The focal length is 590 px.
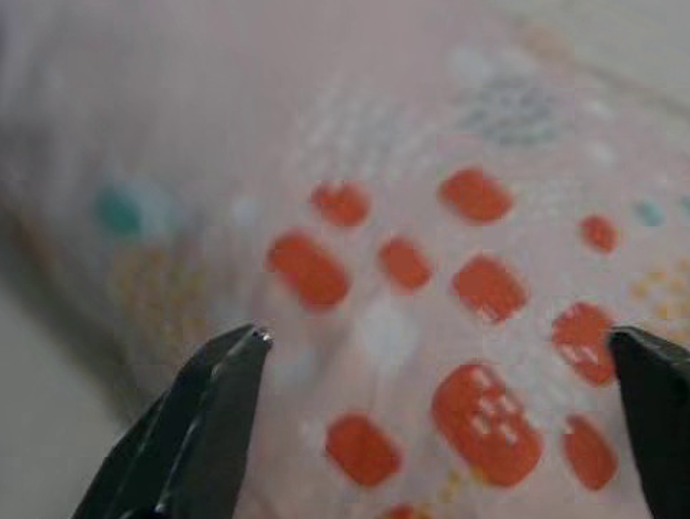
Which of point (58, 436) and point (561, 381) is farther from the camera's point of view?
point (58, 436)

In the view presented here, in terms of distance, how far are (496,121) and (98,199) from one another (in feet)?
0.619

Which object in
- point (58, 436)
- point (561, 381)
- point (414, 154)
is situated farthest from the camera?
point (58, 436)

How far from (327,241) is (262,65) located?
0.097 m

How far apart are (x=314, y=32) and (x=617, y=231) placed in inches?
6.90

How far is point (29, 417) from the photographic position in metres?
0.341

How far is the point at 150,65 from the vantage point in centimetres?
28.1

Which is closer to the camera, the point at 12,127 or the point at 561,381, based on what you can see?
the point at 561,381

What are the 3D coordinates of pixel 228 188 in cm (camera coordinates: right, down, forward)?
(-5.0, -3.0, 25.6)

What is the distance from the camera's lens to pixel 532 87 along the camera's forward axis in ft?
0.989

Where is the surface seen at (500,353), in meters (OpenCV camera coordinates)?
(0.061, 0.037, 0.227)

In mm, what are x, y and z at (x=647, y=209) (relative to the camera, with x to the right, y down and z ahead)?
(144, -24, 270)

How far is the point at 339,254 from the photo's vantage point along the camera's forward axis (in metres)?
0.241

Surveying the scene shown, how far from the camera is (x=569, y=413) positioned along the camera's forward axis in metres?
0.222

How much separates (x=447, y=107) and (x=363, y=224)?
8.0cm

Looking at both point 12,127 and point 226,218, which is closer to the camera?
point 226,218

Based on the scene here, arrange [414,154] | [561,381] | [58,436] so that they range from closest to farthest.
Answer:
[561,381] → [414,154] → [58,436]

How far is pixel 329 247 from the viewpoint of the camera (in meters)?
0.243

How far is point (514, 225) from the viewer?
0.251 meters

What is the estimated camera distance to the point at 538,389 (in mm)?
224

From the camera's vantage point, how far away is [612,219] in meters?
0.262

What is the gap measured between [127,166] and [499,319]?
17.5cm

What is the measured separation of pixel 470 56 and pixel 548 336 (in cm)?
15.7
